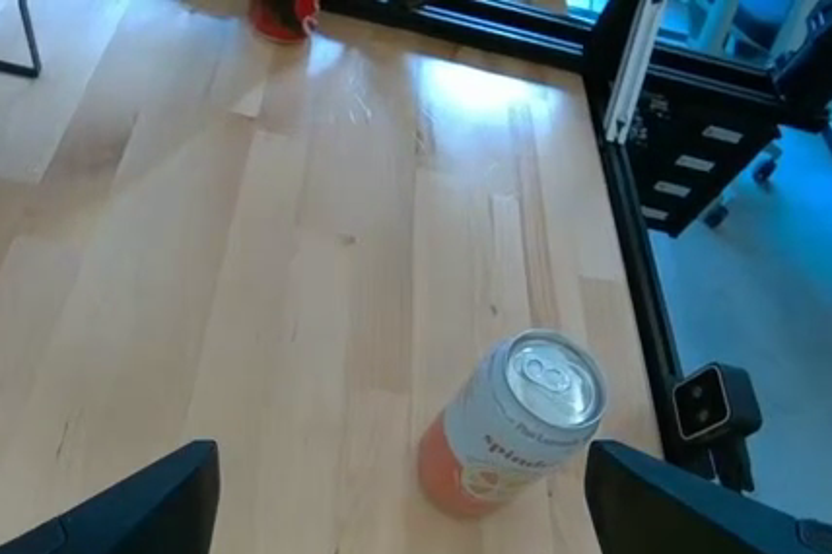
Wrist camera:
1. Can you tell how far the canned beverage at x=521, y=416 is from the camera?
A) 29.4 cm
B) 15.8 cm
A
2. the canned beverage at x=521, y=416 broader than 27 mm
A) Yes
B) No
A
